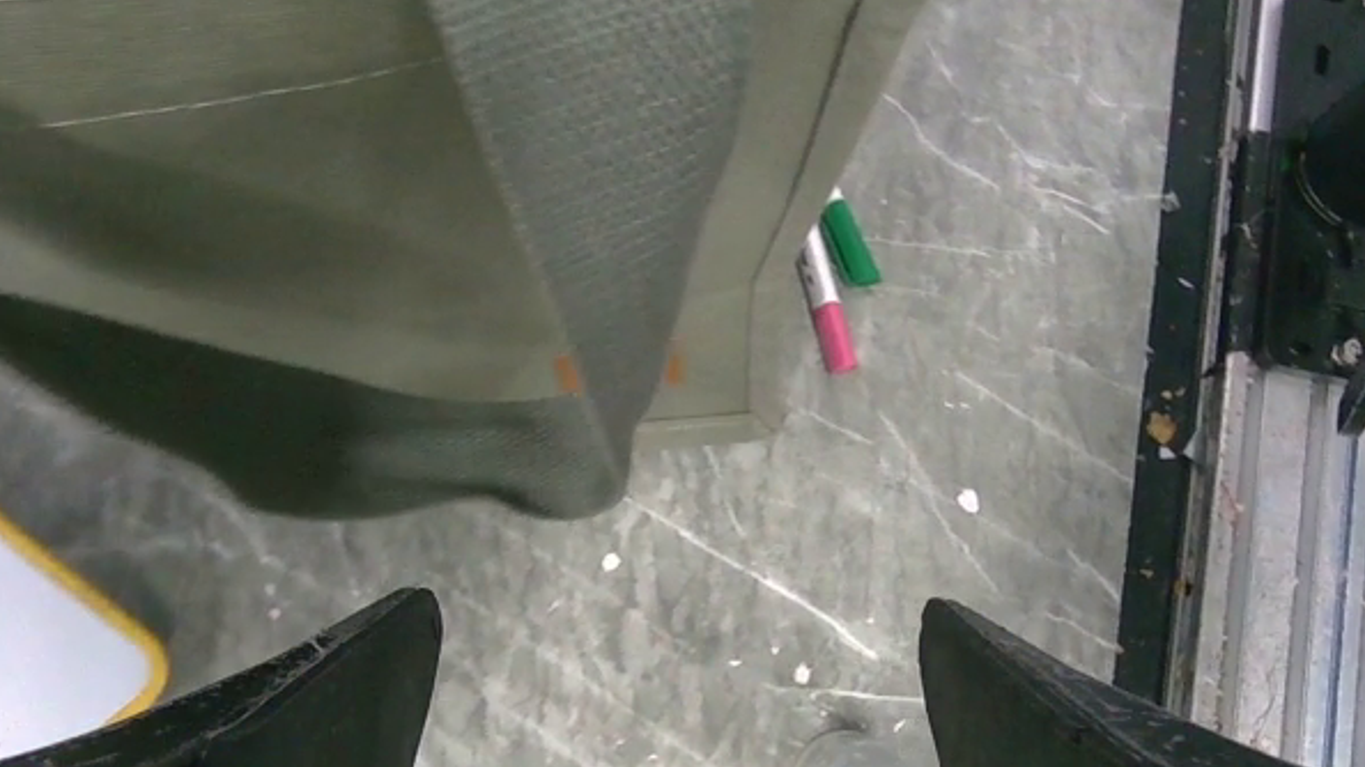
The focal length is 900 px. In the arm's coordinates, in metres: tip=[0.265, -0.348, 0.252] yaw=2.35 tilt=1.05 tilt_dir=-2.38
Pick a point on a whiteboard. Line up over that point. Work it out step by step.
Whiteboard: at (51, 664)
Spot straight below the gripper: (686, 646)
Error right in the image: about -0.241 m
Error up in the image: about -0.009 m
Image right, in the arm's axes = (cos(yaw), sin(yaw)) = (cos(2.35), sin(2.35)) = (-0.703, 0.711)
Image up, in the arm's axes = (-sin(yaw), cos(yaw)) = (-0.711, -0.703)
Move = error right * image right + error up * image up = -0.241 * (-0.703, 0.711) + (-0.009) * (-0.711, -0.703) = (0.176, -0.165) m
New position = tip + move = (0.265, -0.348) + (0.176, -0.165) = (0.441, -0.513) m
Distance to move = sqrt(0.176^2 + (-0.165)^2) = 0.241 m
Lined up to begin with (within 0.02 m)? 0.241 >= 0.02, so no
